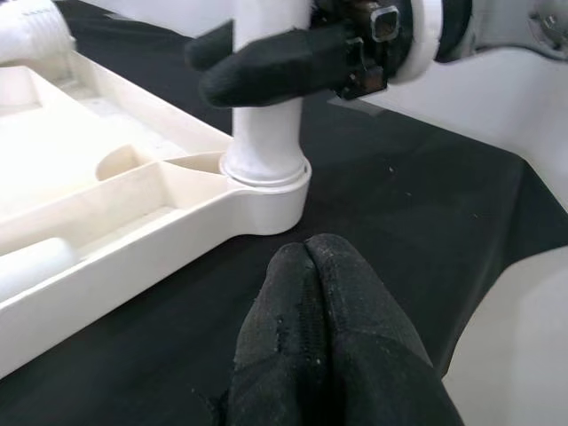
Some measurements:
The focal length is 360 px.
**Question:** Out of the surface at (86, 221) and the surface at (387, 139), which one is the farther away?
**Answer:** The surface at (387, 139)

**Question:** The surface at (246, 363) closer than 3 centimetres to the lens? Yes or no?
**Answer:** No

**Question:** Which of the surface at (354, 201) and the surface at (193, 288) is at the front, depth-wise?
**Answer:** The surface at (193, 288)

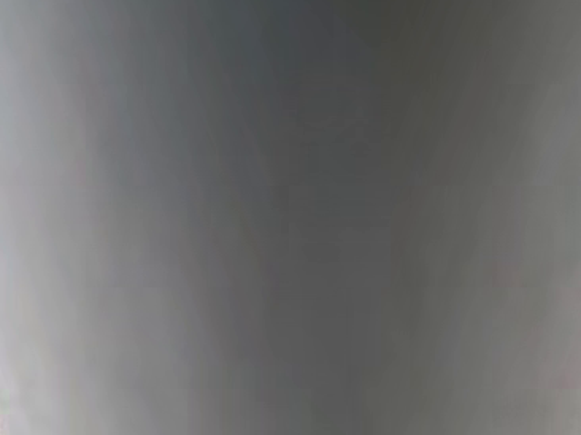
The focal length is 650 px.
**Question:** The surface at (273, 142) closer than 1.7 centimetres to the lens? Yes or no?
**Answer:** No

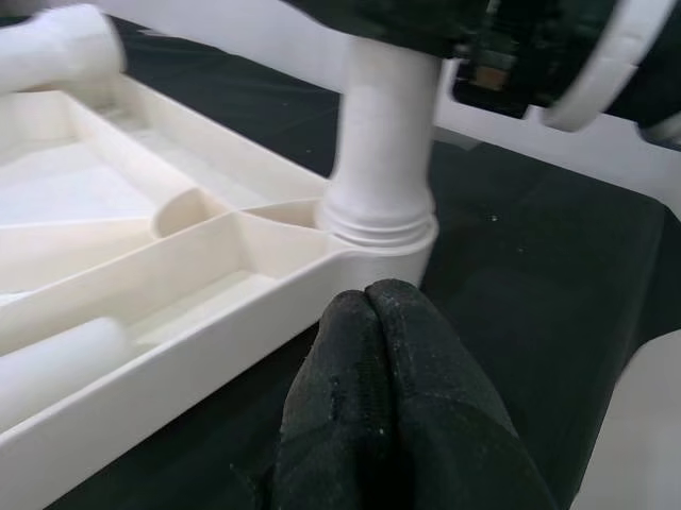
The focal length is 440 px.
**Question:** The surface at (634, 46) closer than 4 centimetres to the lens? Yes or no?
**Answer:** No

